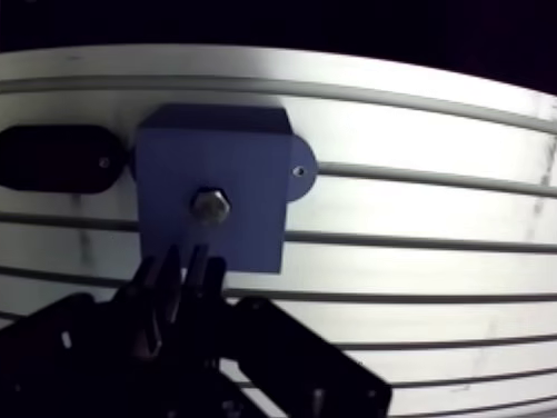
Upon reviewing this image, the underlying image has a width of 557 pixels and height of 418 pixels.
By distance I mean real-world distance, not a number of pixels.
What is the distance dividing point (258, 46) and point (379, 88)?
3.09 inches

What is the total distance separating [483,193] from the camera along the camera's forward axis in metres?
0.284

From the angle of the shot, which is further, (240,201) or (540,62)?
(540,62)

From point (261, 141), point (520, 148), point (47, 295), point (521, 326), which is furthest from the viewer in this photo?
point (521, 326)

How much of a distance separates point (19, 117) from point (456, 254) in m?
0.333

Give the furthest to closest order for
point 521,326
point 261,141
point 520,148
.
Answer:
point 521,326 → point 520,148 → point 261,141

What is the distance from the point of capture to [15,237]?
0.938ft

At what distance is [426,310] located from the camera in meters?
0.325

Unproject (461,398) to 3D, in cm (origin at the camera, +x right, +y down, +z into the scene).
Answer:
(18.9, 19.2, 37.5)

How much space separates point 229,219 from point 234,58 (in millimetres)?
101

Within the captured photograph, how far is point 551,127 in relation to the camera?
27.0cm

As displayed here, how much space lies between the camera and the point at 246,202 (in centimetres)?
20.6

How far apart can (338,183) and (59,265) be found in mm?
217

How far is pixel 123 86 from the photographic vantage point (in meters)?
0.253

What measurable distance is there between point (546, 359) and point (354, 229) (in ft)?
0.921

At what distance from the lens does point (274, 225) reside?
211 mm

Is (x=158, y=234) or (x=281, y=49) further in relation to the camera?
(x=281, y=49)

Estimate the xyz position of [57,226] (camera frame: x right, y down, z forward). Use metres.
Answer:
(-0.163, 0.012, 0.284)

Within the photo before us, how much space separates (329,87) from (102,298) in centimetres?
22.9

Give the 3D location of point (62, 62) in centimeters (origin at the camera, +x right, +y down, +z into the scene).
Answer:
(-13.8, -9.5, 23.8)

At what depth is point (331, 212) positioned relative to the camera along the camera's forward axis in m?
0.286

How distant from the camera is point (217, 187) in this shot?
20.2cm

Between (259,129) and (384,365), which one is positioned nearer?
(259,129)
